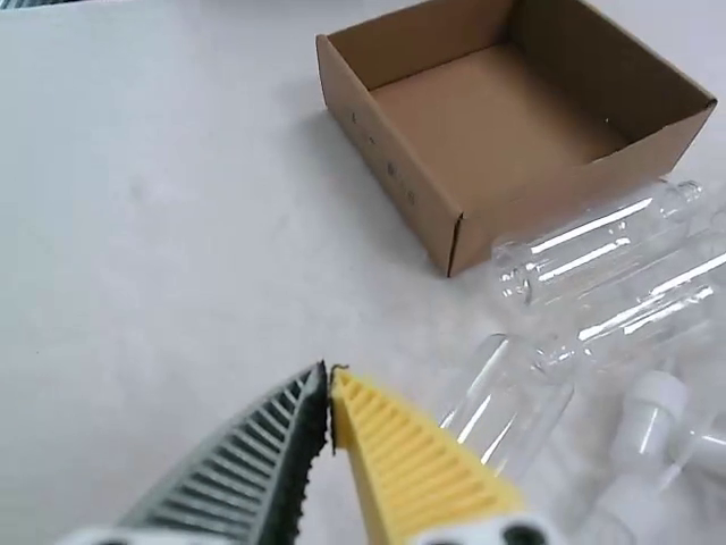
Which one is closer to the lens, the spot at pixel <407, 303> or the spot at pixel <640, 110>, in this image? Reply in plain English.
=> Out of the spot at pixel <407, 303> and the spot at pixel <640, 110>, closest to the camera is the spot at pixel <407, 303>.
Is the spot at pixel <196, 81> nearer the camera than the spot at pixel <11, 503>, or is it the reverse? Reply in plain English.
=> For the spot at pixel <196, 81> versus the spot at pixel <11, 503>, closer to the camera is the spot at pixel <11, 503>.
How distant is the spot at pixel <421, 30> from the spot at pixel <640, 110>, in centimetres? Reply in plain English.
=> Between the spot at pixel <640, 110> and the spot at pixel <421, 30>, the distance is 14.6 centimeters.
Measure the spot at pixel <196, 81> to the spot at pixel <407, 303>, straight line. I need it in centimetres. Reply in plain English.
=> Measured in 3D, the distance from the spot at pixel <196, 81> to the spot at pixel <407, 303> is 22.8 centimeters.
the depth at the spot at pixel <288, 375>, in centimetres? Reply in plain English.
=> The estimated depth of the spot at pixel <288, 375> from the camera is 23.8 centimeters.
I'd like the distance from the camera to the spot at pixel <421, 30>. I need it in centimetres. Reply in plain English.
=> The picture puts the spot at pixel <421, 30> at a depth of 34.2 centimeters.
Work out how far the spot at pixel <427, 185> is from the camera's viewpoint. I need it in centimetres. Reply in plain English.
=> The spot at pixel <427, 185> appears at a camera distance of 25.0 centimeters.
